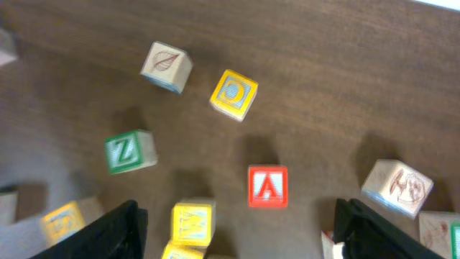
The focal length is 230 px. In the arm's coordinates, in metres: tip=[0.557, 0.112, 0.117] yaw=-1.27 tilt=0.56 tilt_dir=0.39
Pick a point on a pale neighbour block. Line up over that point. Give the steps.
Pale neighbour block: at (440, 223)
Where the gripper would land: (235, 183)
Offset right in the image ~ 0.163 m
Offset up in the image ~ -0.028 m
Image right, in the arm's axes = (cos(yaw), sin(yaw)) = (cos(-1.27), sin(-1.27)) = (0.296, -0.955)
Image up, in the arm's axes = (-sin(yaw), cos(yaw)) = (0.955, 0.296)
Move = offset right * image right + offset up * image up = 0.163 * (0.296, -0.955) + (-0.028) * (0.955, 0.296) = (0.022, -0.164) m
New position = tip + move = (0.557, 0.112) + (0.022, -0.164) = (0.579, -0.052) m
Distance to move = sqrt(0.022**2 + (-0.164)**2) = 0.165 m
Lined up before the move (within 0.02 m)? 0.165 >= 0.02, so no
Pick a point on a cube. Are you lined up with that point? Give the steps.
Cube: at (130, 147)
Where the gripper would land: (235, 183)
Offset right in the image ~ -0.088 m
Offset up in the image ~ 0.031 m
Image right, in the arm's axes = (cos(yaw), sin(yaw)) = (cos(-1.27), sin(-1.27)) = (0.296, -0.955)
Image up, in the arm's axes = (-sin(yaw), cos(yaw)) = (0.955, 0.296)
Move = offset right * image right + offset up * image up = -0.088 * (0.296, -0.955) + 0.031 * (0.955, 0.296) = (0.004, 0.093) m
New position = tip + move = (0.557, 0.112) + (0.004, 0.093) = (0.561, 0.205) m
Distance to move = sqrt(0.004**2 + 0.093**2) = 0.093 m
Lined up (within 0.02 m)? 0.093 >= 0.02, so no
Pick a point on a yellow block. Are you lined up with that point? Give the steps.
Yellow block: at (62, 222)
Where the gripper would land: (235, 183)
Offset right in the image ~ -0.144 m
Offset up in the image ~ -0.032 m
Image right, in the arm's axes = (cos(yaw), sin(yaw)) = (cos(-1.27), sin(-1.27)) = (0.296, -0.955)
Image up, in the arm's axes = (-sin(yaw), cos(yaw)) = (0.955, 0.296)
Move = offset right * image right + offset up * image up = -0.144 * (0.296, -0.955) + (-0.032) * (0.955, 0.296) = (-0.073, 0.128) m
New position = tip + move = (0.557, 0.112) + (-0.073, 0.128) = (0.484, 0.240) m
Distance to move = sqrt((-0.073)**2 + 0.128**2) = 0.147 m
Lined up (within 0.02 m)? 0.147 >= 0.02, so no
